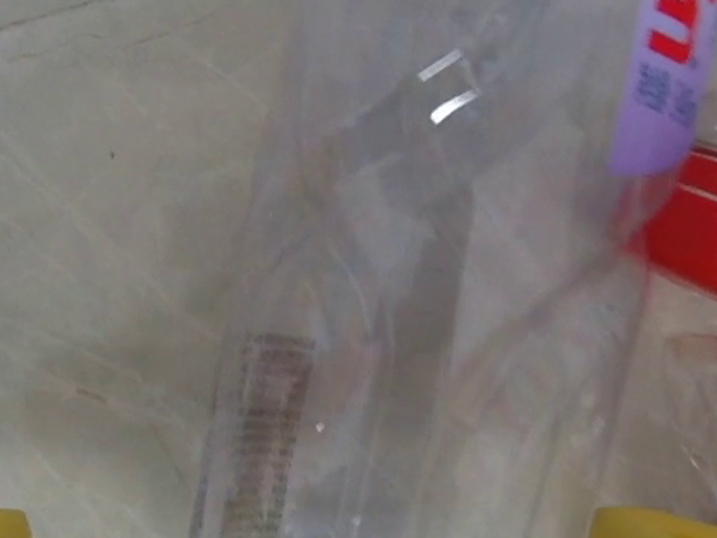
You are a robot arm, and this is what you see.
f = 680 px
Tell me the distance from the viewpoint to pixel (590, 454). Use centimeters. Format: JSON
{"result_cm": 13.4}

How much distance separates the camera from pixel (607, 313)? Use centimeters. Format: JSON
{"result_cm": 13.3}

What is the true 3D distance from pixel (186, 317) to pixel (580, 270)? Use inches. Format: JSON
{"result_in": 2.9}

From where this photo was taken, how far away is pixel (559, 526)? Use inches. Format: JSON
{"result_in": 5.3}

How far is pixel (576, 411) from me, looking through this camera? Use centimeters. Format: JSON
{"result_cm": 13.3}

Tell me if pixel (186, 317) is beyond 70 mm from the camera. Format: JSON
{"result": true}

